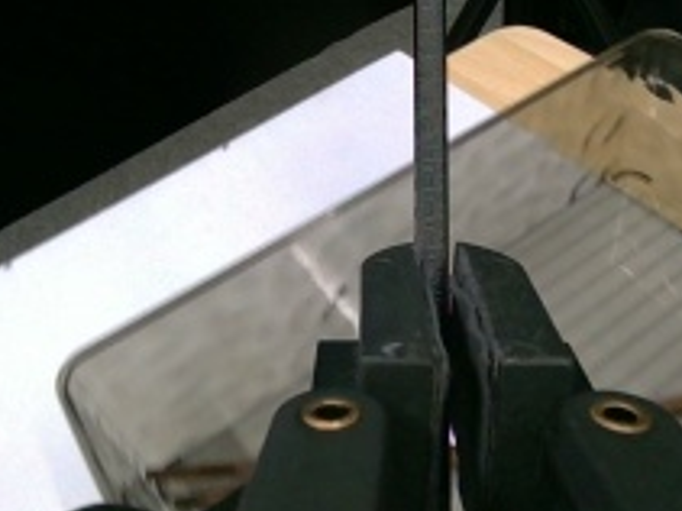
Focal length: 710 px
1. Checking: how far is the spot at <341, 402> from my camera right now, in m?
Looks like 0.070 meters.
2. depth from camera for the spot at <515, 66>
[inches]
Roughly 16.6 inches from the viewpoint.
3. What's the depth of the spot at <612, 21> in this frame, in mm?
I'd estimate 1306 millimeters.
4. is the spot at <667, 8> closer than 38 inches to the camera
no
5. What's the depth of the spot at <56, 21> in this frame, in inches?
The camera is 43.0 inches from the spot at <56, 21>.
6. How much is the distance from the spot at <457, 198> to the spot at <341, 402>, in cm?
Just about 21.1 centimeters.
